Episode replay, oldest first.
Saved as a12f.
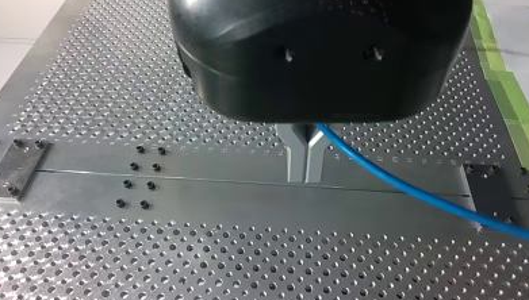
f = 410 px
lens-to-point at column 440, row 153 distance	57.8 cm
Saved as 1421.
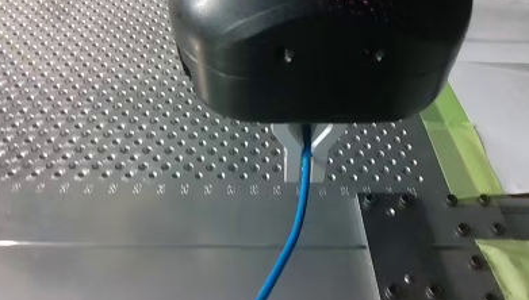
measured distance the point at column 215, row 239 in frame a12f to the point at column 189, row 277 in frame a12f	5.3 cm
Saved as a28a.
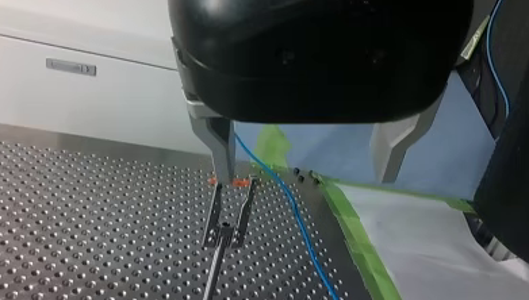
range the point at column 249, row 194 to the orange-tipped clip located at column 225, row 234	3.8 cm
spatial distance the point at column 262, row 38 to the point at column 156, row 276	39.6 cm
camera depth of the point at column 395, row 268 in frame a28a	54.6 cm
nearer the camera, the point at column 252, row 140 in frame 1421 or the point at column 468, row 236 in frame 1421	the point at column 468, row 236 in frame 1421
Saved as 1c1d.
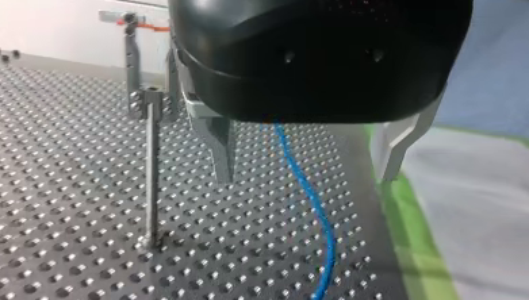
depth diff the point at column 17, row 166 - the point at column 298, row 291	9.0 cm
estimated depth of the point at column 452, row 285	32.1 cm
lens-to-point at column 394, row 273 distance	32.2 cm
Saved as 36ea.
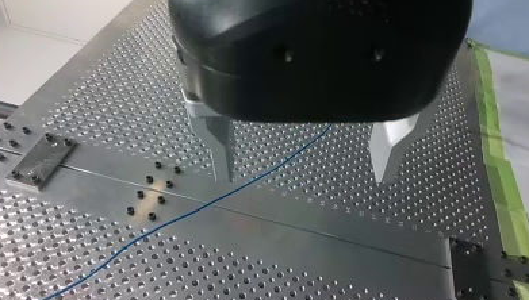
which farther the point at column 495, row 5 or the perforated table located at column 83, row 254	the point at column 495, row 5
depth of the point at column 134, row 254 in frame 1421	30.9 cm
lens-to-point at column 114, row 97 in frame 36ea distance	72.4 cm
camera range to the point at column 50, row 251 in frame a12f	48.0 cm
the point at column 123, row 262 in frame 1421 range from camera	30.4 cm
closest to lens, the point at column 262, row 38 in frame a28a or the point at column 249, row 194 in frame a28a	the point at column 262, row 38 in frame a28a
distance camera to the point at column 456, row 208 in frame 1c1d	43.7 cm
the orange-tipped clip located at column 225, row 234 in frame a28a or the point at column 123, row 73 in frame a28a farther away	the point at column 123, row 73 in frame a28a
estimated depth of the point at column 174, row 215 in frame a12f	51.2 cm
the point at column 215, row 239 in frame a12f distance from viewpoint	48.9 cm
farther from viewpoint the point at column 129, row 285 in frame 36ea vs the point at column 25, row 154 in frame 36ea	the point at column 25, row 154 in frame 36ea
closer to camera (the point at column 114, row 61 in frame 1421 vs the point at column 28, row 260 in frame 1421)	the point at column 28, row 260 in frame 1421
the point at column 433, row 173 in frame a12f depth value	55.4 cm
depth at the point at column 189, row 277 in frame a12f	45.9 cm
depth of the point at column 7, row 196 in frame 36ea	55.6 cm
